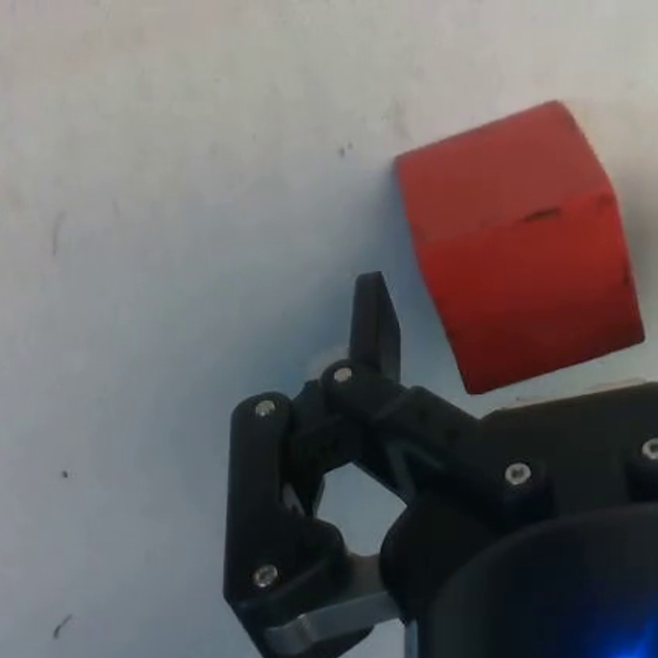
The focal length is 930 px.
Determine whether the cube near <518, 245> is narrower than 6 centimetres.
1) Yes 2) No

1) Yes

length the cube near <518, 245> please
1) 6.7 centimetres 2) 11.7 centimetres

1) 6.7 centimetres

